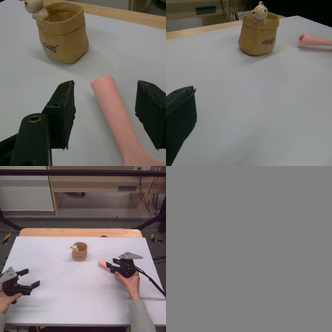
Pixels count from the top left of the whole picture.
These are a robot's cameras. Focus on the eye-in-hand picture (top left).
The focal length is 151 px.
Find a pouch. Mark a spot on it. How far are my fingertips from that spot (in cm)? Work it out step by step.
Where the fingertips would meet: at (104, 91), depth ≈ 11.2 cm
Pouch: at (63, 34), depth ≈ 21.6 cm
Ahead = object depth - fingertip depth = 21.6 - 11.2 = 10.4 cm
Right of the fingertips ≈ -5.0 cm
Down from the fingertips ≈ -7.5 cm
Total distance = sqrt(ahead^2 + right^2 + down^2) = sqrt(10.4^2 + (-5.0)^2 + (-7.5)^2) = 13.8 cm
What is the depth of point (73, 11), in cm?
24.5
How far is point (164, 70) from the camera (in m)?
0.22
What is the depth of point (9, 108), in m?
0.21
